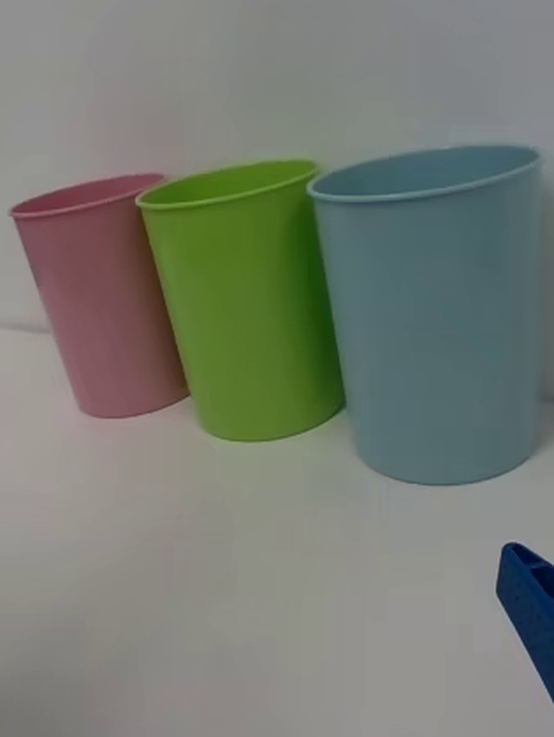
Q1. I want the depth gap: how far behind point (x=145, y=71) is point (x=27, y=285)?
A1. 0.281 meters

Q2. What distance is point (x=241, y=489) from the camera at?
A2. 0.567 meters

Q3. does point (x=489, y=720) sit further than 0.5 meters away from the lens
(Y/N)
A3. N

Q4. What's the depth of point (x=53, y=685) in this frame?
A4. 0.404 meters

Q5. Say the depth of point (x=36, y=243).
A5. 0.658 meters

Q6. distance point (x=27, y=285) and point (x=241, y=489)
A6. 0.581 meters

